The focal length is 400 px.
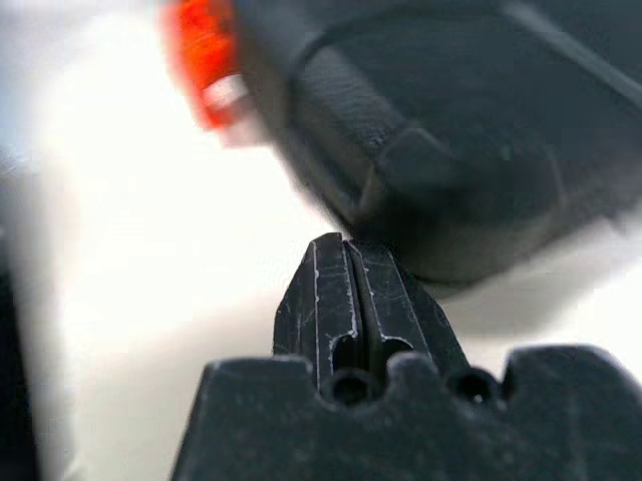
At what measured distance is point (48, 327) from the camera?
128 millimetres

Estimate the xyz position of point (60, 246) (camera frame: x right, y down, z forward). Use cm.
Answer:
(-9.2, 0.2, 14.0)

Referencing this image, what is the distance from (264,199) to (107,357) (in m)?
0.073

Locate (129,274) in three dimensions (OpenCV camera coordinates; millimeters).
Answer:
(-64, 11, 135)

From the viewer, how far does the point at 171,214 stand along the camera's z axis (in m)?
0.145

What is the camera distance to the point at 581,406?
46mm

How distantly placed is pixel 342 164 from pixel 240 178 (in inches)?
2.72

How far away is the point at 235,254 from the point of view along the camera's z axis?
13.6cm

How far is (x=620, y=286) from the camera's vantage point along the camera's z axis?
12.3 cm

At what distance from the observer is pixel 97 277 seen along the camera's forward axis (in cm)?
13.5

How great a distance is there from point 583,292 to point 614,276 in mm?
12

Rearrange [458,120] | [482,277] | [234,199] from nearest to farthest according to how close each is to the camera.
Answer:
[458,120], [482,277], [234,199]

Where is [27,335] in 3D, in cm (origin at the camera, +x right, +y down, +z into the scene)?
(-9.5, 3.1, 12.8)

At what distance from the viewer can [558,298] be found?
122 millimetres

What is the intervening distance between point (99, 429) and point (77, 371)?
0.064 ft

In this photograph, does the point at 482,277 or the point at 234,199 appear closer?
the point at 482,277

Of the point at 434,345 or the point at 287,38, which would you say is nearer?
the point at 434,345

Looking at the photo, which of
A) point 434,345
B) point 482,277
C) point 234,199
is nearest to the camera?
point 434,345

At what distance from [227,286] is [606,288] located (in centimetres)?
12.1

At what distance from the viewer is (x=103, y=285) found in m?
0.134

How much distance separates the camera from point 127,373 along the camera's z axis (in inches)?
4.75

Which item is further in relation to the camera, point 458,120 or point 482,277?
point 482,277
